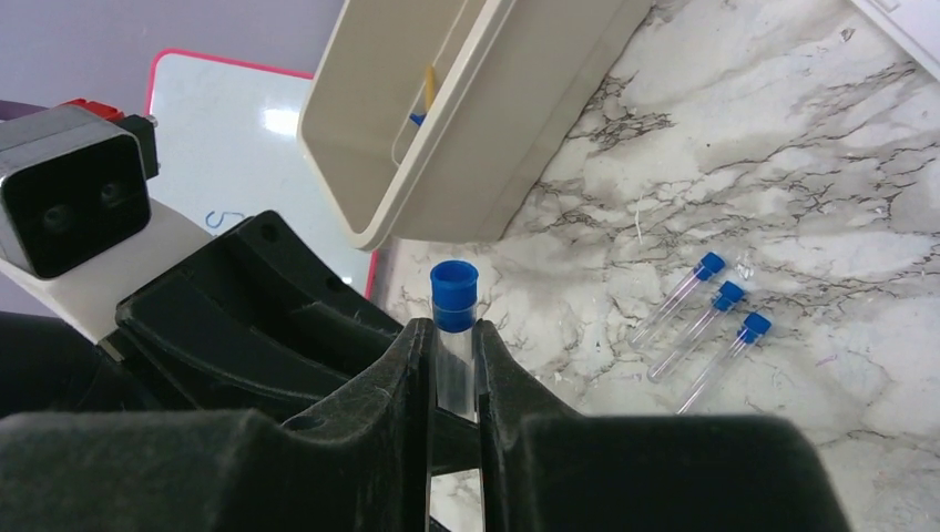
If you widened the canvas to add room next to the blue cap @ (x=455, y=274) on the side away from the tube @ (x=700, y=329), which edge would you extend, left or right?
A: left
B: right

A: left

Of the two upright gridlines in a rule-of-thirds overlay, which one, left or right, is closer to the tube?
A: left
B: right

B: right

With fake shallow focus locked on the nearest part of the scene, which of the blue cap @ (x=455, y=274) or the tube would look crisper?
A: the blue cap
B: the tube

A: the blue cap

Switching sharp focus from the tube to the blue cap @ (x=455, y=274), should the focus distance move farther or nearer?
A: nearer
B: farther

A: nearer

